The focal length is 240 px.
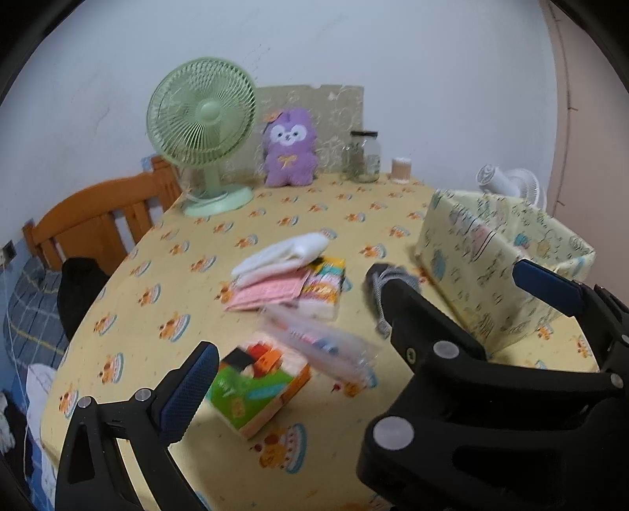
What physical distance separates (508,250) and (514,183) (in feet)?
2.52

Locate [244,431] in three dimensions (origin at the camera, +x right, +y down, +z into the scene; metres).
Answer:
(-0.046, 0.098, 0.124)

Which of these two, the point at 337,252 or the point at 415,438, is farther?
the point at 337,252

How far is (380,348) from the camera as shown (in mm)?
197

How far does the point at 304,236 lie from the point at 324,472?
8.07 inches

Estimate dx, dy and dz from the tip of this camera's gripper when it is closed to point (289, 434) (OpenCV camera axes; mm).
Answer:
(-19, 74, 8)

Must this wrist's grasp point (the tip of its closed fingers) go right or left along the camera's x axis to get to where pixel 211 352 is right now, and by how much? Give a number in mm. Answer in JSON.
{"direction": "left", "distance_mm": 49}

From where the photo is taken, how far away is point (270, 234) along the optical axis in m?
0.38

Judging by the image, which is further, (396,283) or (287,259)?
(287,259)

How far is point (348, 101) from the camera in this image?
1.847 ft

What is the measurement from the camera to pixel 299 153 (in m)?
0.54

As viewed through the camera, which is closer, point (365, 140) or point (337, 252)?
point (337, 252)

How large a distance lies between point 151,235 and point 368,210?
44.0cm

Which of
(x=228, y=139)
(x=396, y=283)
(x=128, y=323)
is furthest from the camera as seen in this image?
(x=228, y=139)

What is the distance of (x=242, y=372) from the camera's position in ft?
0.50

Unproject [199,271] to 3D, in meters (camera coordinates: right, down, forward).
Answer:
(-0.158, -0.005, 0.298)

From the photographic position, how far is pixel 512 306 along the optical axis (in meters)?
0.14

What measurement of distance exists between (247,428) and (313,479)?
5.4 cm

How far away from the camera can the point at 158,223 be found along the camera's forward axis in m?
0.45

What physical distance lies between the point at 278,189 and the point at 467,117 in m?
0.71

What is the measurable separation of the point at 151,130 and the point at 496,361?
56.3 centimetres

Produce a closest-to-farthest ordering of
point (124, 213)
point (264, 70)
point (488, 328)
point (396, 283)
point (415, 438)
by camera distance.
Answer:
point (415, 438) < point (396, 283) < point (488, 328) < point (264, 70) < point (124, 213)

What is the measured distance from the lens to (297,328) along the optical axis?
17.8 cm

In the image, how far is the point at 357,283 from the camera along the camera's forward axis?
0.883 ft

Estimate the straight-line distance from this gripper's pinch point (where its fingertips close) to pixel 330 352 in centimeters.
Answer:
4.2

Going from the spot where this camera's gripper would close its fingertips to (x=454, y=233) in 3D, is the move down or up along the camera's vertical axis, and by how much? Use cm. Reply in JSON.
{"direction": "up", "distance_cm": 7.5}

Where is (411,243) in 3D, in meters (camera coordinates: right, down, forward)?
(0.139, -0.047, 0.339)
